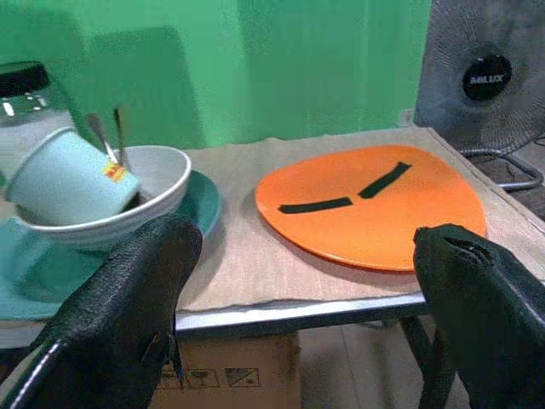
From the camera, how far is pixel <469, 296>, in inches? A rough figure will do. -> 3 in
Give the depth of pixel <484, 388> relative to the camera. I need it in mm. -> 69 mm
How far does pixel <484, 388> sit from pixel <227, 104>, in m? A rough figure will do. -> 0.50 m
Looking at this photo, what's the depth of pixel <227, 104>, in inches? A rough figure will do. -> 20 in
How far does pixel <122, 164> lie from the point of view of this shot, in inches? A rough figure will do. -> 15 in
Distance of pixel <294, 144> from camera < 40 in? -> yep
